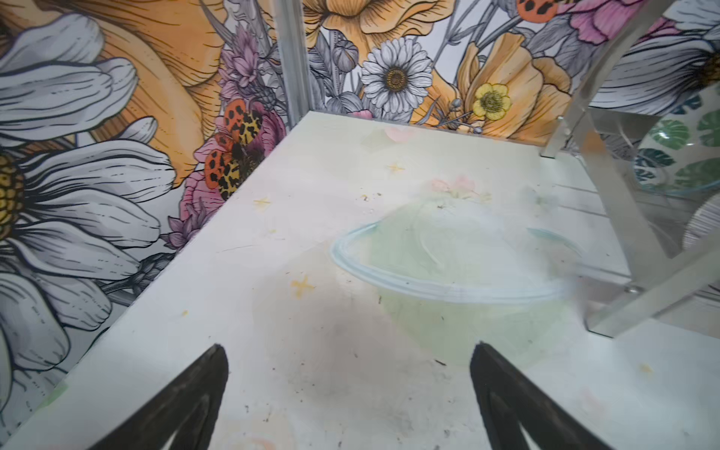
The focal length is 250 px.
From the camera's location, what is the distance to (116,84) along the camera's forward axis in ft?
0.785

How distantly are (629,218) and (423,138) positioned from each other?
0.903 feet

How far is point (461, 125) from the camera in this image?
475mm

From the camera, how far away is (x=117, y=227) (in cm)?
26.6

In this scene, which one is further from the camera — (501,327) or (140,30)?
(140,30)

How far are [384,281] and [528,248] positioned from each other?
16.8 centimetres

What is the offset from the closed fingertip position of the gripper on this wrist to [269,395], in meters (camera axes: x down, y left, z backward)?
(0.080, 0.063, -0.103)

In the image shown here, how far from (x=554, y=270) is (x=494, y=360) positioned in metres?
0.241

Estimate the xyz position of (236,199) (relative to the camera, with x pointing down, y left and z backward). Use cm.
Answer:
(-2.2, 15.5, -34.3)

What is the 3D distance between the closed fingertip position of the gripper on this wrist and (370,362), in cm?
13.4

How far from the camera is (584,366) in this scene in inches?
8.09

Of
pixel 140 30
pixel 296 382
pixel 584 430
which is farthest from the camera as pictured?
pixel 140 30

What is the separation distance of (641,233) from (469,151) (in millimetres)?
230

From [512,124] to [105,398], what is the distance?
1.998 feet

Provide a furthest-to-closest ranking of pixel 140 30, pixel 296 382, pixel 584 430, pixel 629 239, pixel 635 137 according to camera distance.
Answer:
pixel 635 137
pixel 140 30
pixel 629 239
pixel 296 382
pixel 584 430

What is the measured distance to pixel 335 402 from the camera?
0.193 metres

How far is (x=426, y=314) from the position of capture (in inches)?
9.31

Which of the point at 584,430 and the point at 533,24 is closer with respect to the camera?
the point at 584,430

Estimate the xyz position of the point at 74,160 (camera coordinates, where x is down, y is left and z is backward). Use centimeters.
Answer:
(-4.6, 24.4, -22.2)

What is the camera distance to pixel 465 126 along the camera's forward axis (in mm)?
474

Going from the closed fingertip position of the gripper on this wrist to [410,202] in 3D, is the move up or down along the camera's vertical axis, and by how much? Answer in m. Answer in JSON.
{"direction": "up", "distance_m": 0.069}

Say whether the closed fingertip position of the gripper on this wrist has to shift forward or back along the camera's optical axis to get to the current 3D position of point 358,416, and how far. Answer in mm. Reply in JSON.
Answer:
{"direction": "forward", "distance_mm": 94}

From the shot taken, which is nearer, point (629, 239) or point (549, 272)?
point (629, 239)

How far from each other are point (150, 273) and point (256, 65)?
12.80 inches

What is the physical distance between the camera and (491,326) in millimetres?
228

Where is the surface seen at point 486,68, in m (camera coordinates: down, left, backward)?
(-0.223, -0.217, -0.404)

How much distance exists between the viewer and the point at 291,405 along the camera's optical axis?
19.3 centimetres
